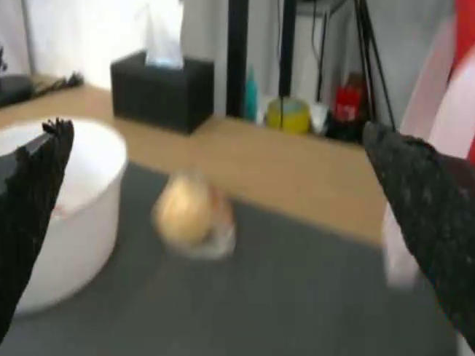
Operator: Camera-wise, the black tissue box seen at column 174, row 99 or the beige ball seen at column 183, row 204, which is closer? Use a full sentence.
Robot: In the depth comparison of the black tissue box seen at column 174, row 99 and the beige ball seen at column 183, row 204, the closer one is the beige ball.
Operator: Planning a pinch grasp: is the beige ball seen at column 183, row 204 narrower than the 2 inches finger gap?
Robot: no
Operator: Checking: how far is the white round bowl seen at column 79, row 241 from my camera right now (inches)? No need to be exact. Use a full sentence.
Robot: The white round bowl seen at column 79, row 241 has a depth from the camera of 16 inches.
